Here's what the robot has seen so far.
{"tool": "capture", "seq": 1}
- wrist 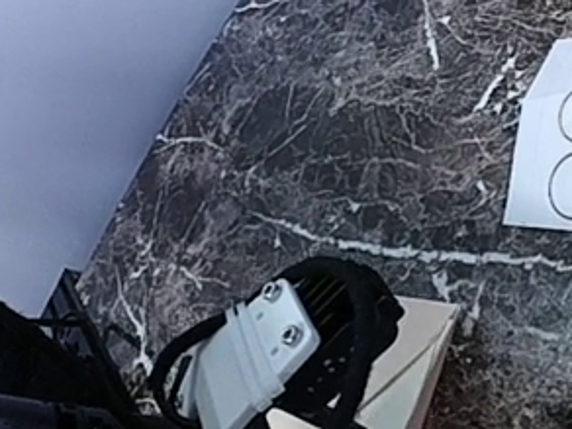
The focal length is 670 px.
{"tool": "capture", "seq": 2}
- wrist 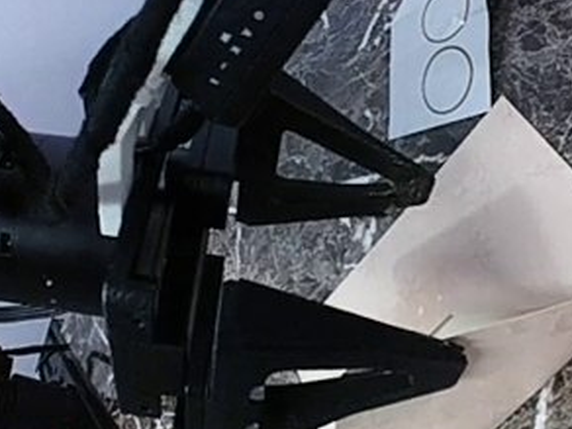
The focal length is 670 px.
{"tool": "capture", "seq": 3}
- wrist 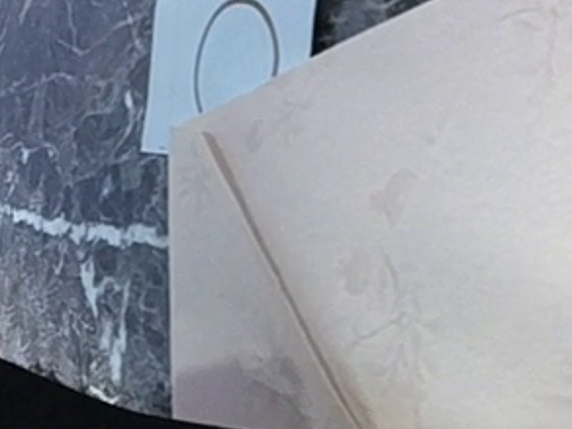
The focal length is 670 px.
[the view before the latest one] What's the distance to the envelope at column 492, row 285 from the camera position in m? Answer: 0.242 m
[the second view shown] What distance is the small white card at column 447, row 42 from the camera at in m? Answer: 0.302 m
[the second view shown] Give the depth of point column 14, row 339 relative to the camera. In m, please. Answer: 0.751 m
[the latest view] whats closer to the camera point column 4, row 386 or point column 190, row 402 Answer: point column 4, row 386
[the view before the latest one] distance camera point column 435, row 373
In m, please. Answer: 0.198 m
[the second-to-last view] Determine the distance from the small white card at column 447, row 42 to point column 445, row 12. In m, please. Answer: 0.018 m
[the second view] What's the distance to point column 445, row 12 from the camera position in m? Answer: 0.308 m
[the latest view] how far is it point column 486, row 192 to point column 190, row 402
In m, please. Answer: 0.085 m
